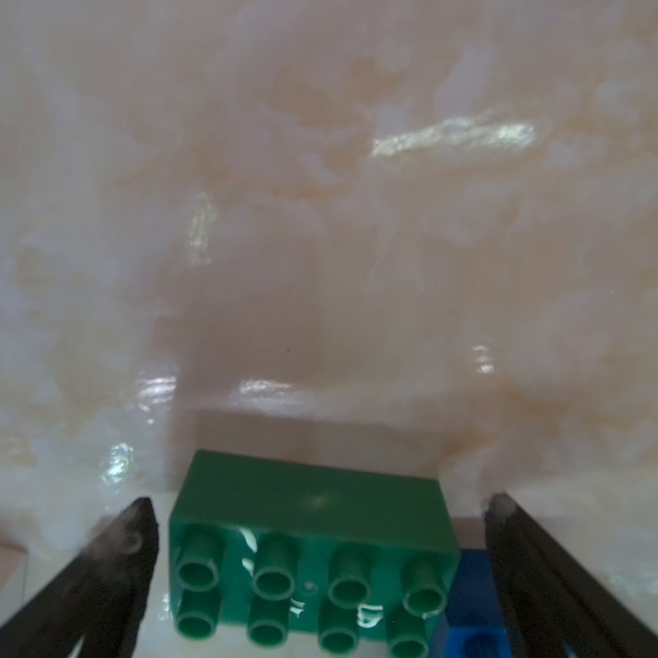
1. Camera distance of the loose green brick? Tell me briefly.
8.3 centimeters.
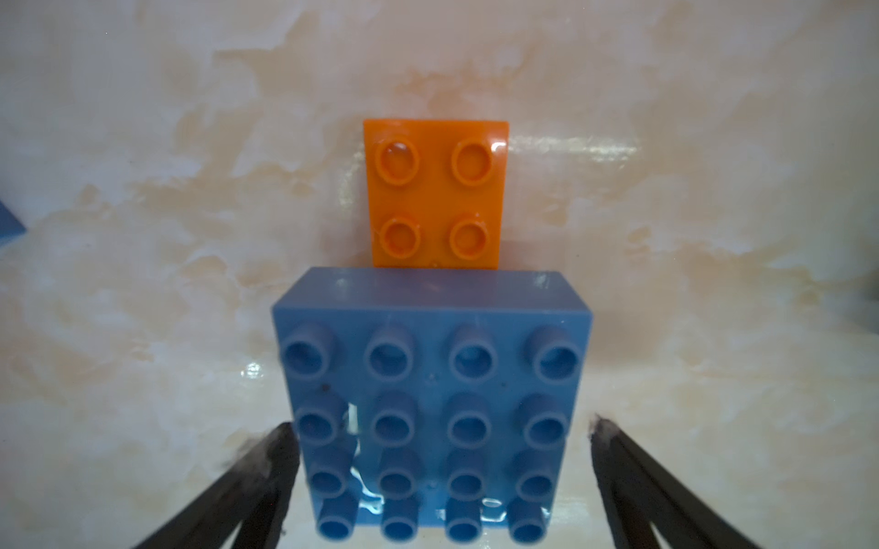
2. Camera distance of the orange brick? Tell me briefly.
7.6 centimeters.
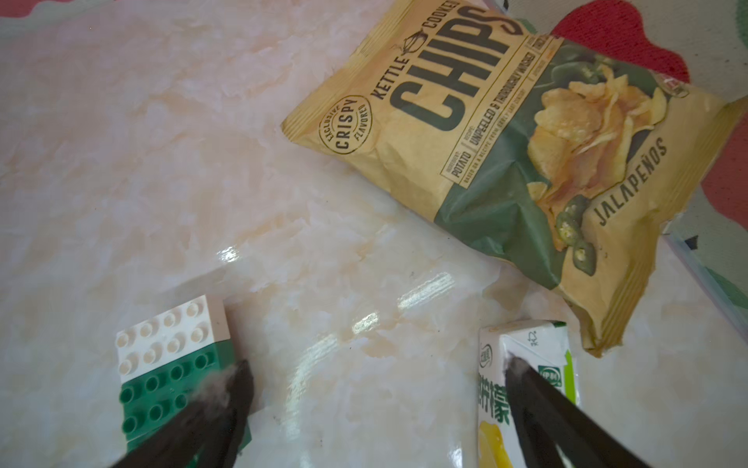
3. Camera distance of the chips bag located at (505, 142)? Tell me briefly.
16.5 centimeters.
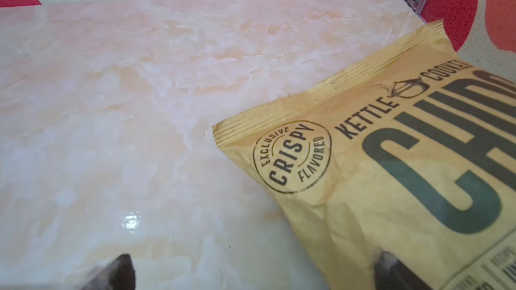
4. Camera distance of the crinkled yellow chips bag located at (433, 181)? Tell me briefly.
10.5 centimeters.
